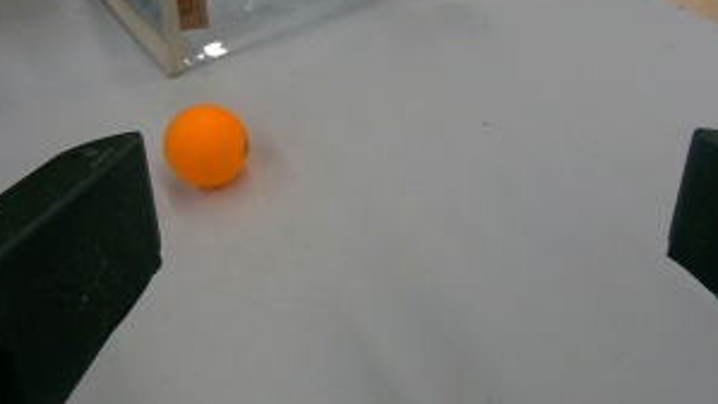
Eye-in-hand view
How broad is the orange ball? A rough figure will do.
4 centimetres.
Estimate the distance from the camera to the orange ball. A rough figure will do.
24 centimetres.
